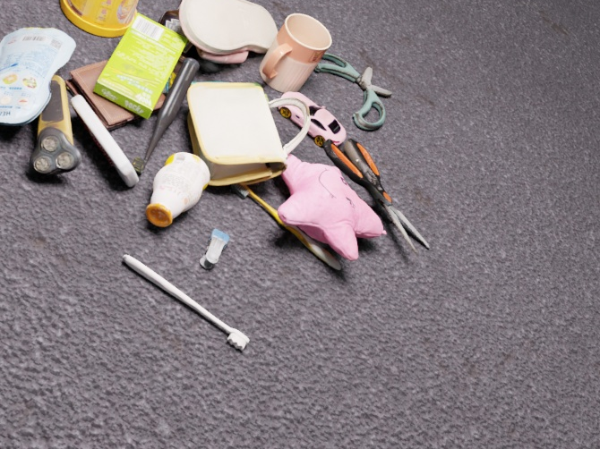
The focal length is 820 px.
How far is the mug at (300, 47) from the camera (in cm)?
132.0
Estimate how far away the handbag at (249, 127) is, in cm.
116.4
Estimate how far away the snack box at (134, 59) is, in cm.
116.0
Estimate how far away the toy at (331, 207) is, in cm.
115.1
